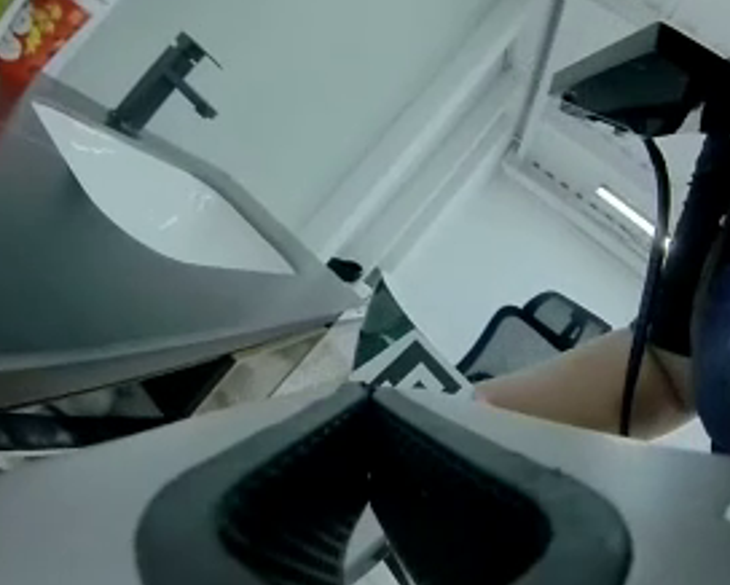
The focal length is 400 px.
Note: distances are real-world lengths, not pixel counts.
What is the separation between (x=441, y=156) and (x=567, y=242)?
236.2 cm

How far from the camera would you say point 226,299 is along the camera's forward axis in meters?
0.367

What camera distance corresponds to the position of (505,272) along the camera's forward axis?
14.605 ft

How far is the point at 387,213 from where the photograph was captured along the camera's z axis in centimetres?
290.4

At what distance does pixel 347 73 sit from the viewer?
4.167ft

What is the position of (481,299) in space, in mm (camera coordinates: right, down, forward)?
(1292, 101, 4478)

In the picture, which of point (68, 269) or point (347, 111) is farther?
point (347, 111)

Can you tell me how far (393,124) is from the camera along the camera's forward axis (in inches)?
74.61

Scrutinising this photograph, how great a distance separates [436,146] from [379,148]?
1.083 m

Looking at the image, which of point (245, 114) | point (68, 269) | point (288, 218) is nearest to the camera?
point (68, 269)

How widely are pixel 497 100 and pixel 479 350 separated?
214.3cm

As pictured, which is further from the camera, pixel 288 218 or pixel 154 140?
pixel 288 218

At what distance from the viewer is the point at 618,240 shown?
13.583 feet

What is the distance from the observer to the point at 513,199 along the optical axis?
175.53 inches

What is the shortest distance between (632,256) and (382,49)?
406.1cm

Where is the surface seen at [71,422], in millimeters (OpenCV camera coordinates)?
(-425, 213, 533)

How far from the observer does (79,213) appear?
0.889 ft

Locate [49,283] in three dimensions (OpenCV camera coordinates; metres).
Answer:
(-0.176, 0.003, 0.196)

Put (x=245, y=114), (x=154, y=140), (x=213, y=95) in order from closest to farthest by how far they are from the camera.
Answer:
(x=154, y=140), (x=213, y=95), (x=245, y=114)

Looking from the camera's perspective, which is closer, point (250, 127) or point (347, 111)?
point (250, 127)

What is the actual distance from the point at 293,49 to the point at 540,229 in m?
4.089

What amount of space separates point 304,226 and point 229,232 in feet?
4.252

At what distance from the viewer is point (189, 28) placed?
2.241 feet
